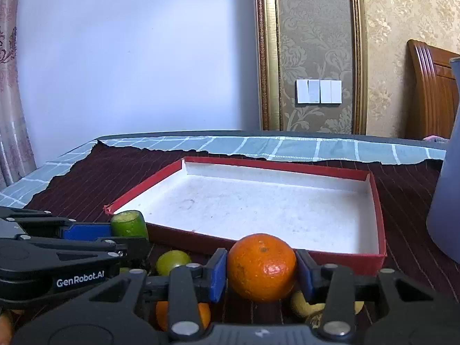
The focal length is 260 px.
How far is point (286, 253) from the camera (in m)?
0.13
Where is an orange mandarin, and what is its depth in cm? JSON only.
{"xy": [262, 267], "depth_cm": 12.1}
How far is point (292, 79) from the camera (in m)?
0.87
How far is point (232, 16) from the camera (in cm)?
83.4
